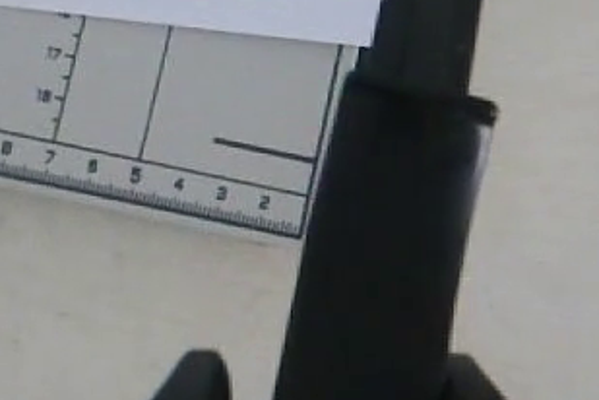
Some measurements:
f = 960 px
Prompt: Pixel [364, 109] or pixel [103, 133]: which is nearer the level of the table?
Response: Pixel [103, 133] is lower.

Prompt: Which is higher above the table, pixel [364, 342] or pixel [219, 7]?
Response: It's pixel [364, 342].

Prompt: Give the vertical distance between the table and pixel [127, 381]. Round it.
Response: It's 0 cm up.

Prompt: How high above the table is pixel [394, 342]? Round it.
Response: Its height is 14 cm.

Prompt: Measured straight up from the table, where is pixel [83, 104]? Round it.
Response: Its height is 4 cm.

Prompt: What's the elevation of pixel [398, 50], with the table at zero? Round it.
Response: Its height is 13 cm.

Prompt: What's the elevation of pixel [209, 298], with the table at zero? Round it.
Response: It's 0 cm up.

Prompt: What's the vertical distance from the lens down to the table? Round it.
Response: It's 26 cm up.

